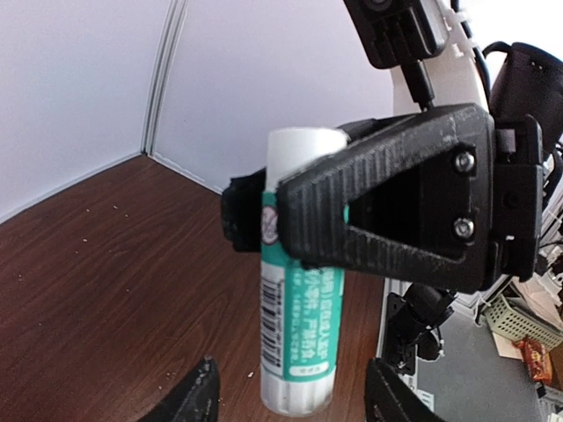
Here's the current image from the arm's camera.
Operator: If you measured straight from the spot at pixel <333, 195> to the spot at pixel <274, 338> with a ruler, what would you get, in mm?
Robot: 41 millimeters.
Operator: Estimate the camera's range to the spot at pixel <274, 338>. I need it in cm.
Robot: 7.4 centimeters.
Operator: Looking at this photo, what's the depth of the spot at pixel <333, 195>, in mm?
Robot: 62 millimeters.
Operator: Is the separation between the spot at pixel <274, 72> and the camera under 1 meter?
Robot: Yes.
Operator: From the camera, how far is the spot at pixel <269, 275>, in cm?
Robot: 7.3 centimeters.
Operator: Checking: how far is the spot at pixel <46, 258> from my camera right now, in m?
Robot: 0.369 meters.
